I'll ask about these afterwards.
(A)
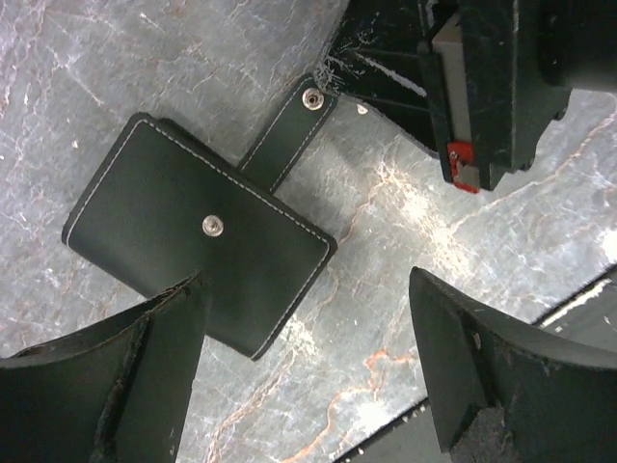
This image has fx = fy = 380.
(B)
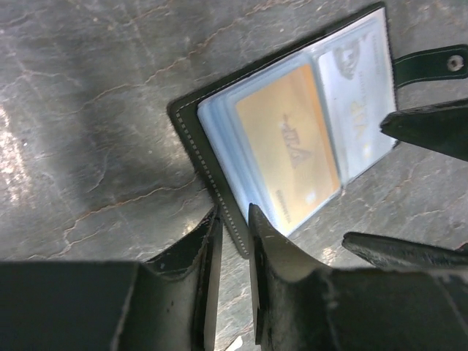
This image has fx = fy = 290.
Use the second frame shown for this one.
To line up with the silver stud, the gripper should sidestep right.
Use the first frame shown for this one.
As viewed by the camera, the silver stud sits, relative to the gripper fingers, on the left.
